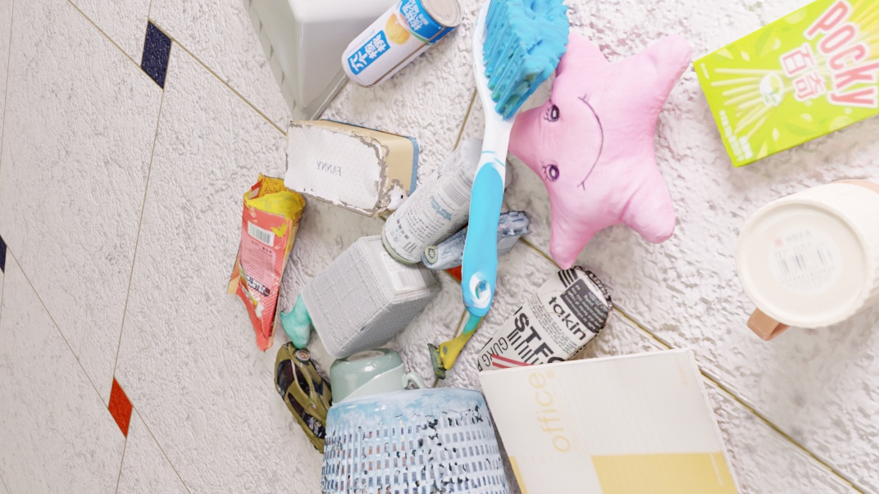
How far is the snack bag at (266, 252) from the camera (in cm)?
96.2
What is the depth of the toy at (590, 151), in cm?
60.5
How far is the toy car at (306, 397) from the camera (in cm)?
93.9
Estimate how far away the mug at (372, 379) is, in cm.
81.3
